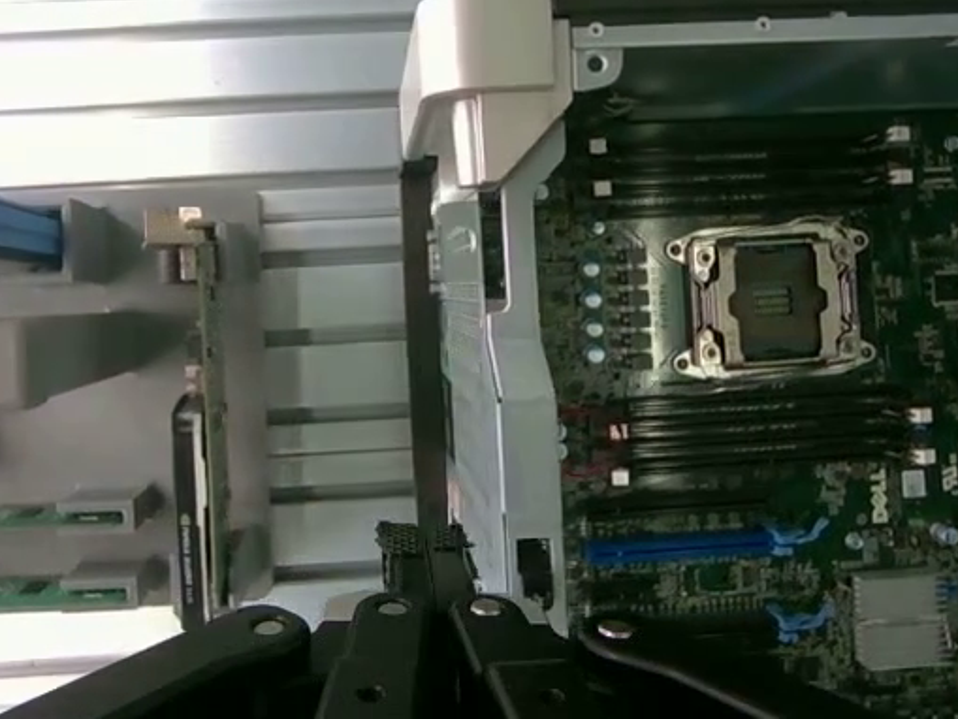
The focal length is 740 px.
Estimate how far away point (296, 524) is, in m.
0.375
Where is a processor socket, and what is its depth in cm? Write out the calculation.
Pixel: (770, 287)
Edges: (691, 305), (855, 294)
Size in pixels = √((855 − 691)² + (305 − 294)²) = 164 px
Actual size ≈ 8.3 cm
Depth = focal length × actual size / size in pixels = 740 × 8.3 / 164 = 37.5 cm
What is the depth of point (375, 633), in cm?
9.8
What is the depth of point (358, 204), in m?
0.380
